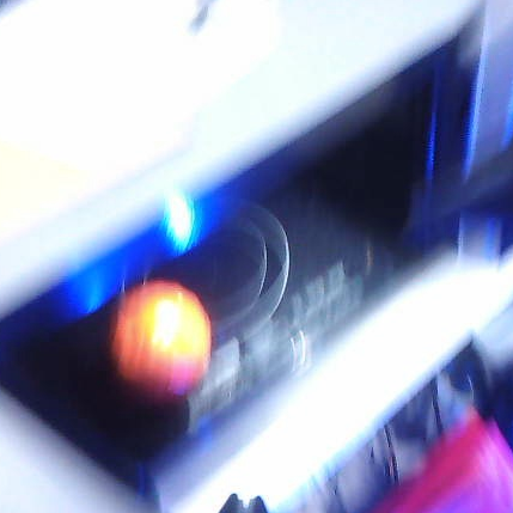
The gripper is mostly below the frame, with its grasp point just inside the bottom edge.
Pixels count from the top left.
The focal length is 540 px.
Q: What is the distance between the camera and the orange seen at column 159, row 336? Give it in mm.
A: 384mm
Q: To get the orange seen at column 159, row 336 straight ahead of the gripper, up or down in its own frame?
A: down
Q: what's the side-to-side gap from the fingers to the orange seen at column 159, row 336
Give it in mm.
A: 91mm left
